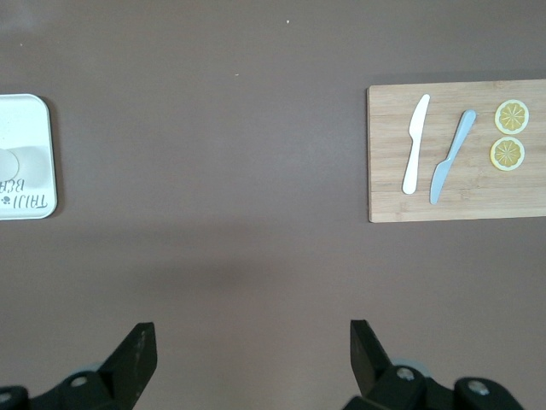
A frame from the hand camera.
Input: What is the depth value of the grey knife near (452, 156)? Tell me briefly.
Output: Close to 573mm.
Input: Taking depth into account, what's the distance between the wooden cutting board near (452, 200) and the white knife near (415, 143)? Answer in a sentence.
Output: I'd say 121mm.
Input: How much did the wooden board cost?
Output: Can't tell from the photo.
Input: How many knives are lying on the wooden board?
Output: There are two knives on the board.
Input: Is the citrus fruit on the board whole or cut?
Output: It is cut, with its round inner face showing.
